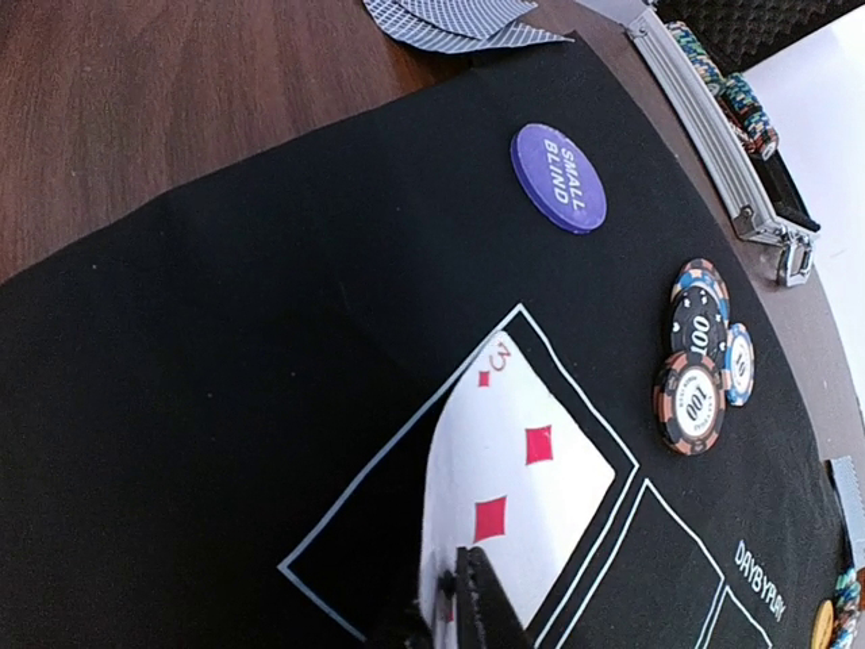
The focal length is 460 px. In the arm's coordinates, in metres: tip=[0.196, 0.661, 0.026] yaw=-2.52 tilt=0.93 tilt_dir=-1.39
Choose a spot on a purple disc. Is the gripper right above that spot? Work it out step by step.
Purple disc: at (557, 175)
Spot straight below the gripper: (446, 567)
Error right in the picture ≈ 0.046 m
Error up in the picture ≈ 0.124 m
Picture right, in the arm's axes = (cos(yaw), sin(yaw)) = (cos(-2.52), sin(-2.52)) = (-0.813, -0.582)
Picture up, in the arm's axes = (-sin(yaw), cos(yaw)) = (0.582, -0.813)
Move = error right × picture right + error up × picture up = 0.046 × (-0.813, -0.582) + 0.124 × (0.582, -0.813) = (0.035, -0.128) m
Target = tip + move = (0.196, 0.661) + (0.035, -0.128) = (0.231, 0.533) m
Length of the move = √(0.035² + (-0.128)²) = 0.133 m
Lined up (within 0.02 m)? 0.133 ≥ 0.02, so no
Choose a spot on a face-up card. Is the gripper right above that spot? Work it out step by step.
Face-up card: at (518, 479)
Spot straight below the gripper: (446, 567)
Error right in the picture ≈ 0.022 m
Error up in the picture ≈ 0.021 m
Picture right, in the arm's axes = (cos(yaw), sin(yaw)) = (cos(-2.52), sin(-2.52)) = (-0.813, -0.582)
Picture up, in the arm's axes = (-sin(yaw), cos(yaw)) = (0.582, -0.813)
Move = error right × picture right + error up × picture up = 0.022 × (-0.813, -0.582) + 0.021 × (0.582, -0.813) = (-0.006, -0.030) m
Target = tip + move = (0.196, 0.661) + (-0.006, -0.030) = (0.190, 0.631) m
Length of the move = √((-0.006)² + (-0.030)²) = 0.031 m
Lined up (within 0.02 m)? 0.031 ≥ 0.02, so no
